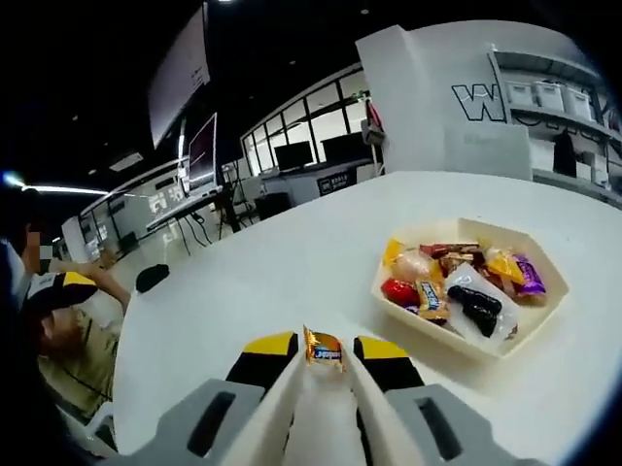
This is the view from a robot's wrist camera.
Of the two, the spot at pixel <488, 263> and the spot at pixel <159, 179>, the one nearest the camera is the spot at pixel <488, 263>.
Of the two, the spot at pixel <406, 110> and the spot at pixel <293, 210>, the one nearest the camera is the spot at pixel <293, 210>.
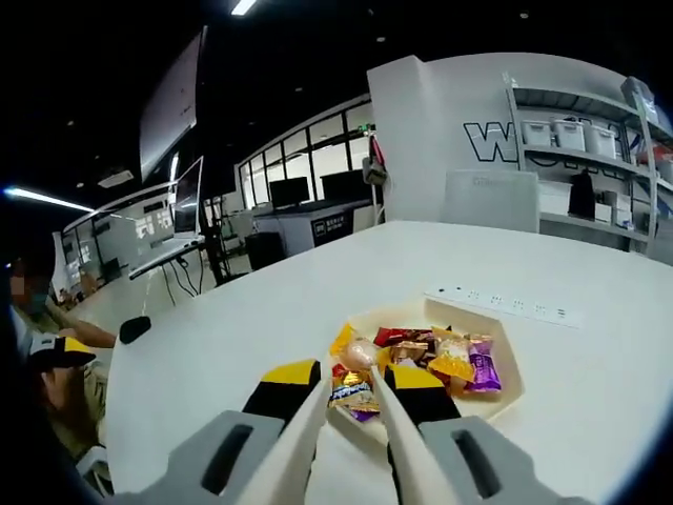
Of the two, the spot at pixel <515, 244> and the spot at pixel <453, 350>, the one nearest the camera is the spot at pixel <453, 350>.
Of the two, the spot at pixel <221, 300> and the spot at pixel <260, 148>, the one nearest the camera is the spot at pixel <221, 300>.
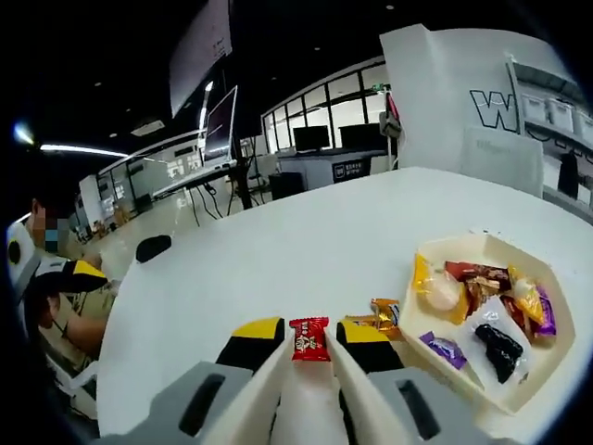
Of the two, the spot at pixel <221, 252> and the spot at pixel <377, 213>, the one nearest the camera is the spot at pixel <221, 252>.
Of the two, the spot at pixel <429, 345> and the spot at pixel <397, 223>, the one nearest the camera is the spot at pixel <429, 345>.
